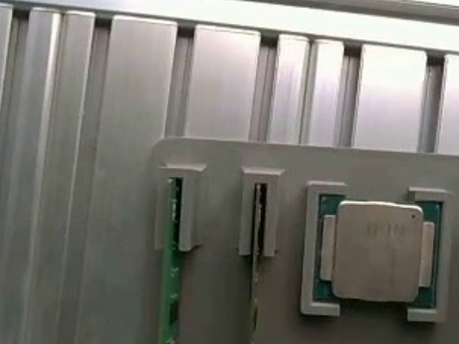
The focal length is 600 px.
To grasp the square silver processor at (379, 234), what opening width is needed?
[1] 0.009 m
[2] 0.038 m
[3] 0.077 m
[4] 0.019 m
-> [2]
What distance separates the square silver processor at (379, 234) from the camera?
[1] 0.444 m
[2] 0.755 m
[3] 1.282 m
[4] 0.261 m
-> [4]
